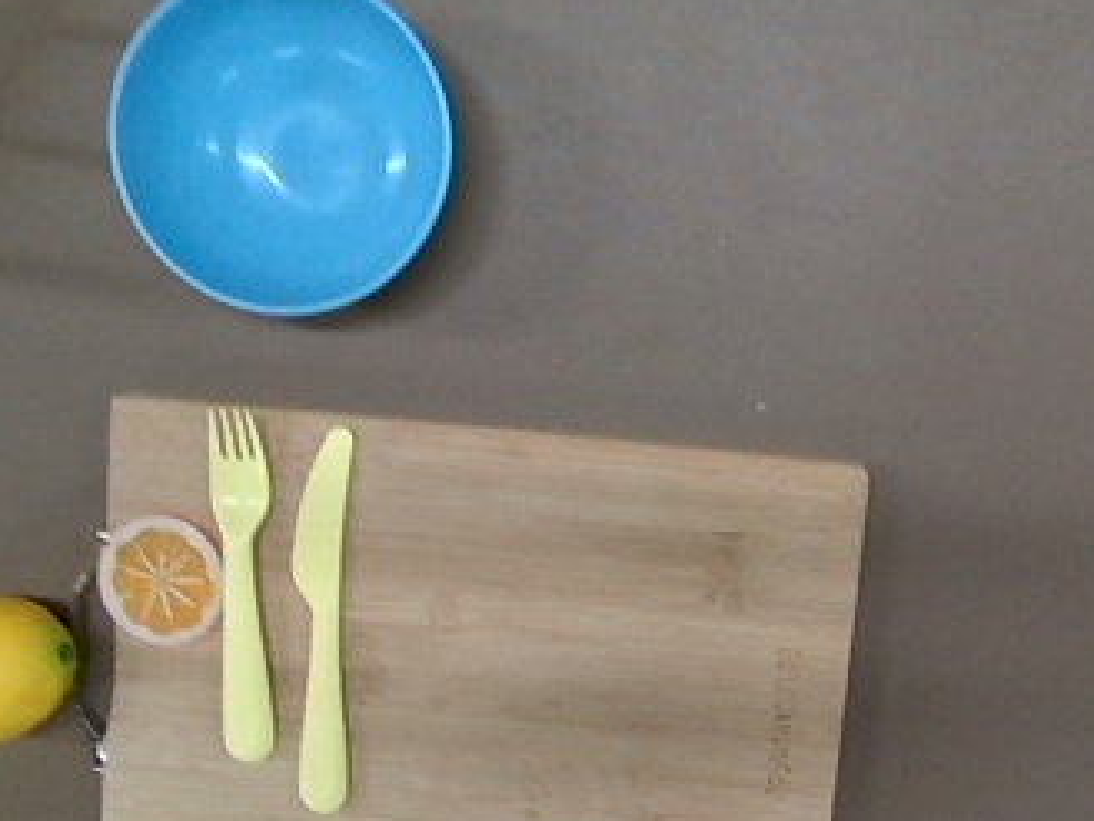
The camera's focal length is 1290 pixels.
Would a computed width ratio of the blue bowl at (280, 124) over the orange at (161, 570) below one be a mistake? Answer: yes
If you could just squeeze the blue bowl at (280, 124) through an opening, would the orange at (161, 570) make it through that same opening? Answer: yes
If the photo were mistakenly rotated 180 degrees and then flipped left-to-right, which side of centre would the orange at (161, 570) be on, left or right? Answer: left
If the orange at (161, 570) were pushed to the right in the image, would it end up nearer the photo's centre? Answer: yes
